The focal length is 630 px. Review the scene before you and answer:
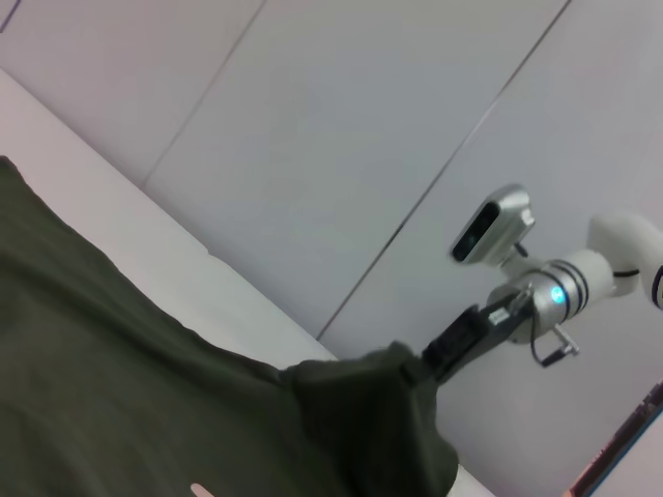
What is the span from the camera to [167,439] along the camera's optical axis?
16.59 inches

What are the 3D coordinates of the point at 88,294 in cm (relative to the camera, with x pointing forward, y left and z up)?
(50.4, 18.7, -3.3)

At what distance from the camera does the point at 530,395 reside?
0.823 meters

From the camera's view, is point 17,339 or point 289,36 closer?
point 17,339

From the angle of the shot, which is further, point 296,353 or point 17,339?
point 296,353

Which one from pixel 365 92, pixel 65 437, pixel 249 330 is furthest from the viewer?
pixel 365 92

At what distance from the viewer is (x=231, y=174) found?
95.7cm

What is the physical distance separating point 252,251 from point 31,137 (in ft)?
1.096

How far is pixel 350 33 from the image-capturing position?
90.7cm

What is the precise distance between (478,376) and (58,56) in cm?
83.5

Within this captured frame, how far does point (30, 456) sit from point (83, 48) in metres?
0.871

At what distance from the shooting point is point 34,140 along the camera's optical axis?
84.8 centimetres

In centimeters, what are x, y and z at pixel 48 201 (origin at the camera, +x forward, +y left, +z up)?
(68.1, 29.5, 5.5)

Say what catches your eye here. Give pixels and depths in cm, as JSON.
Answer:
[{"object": "shirt", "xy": [156, 414], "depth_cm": 43.8}, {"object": "pale wall", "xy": [310, 123], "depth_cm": 92.2}]

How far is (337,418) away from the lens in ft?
1.792

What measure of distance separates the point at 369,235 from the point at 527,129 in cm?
25.2

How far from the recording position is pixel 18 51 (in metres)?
1.077

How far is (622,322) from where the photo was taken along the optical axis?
0.795 m
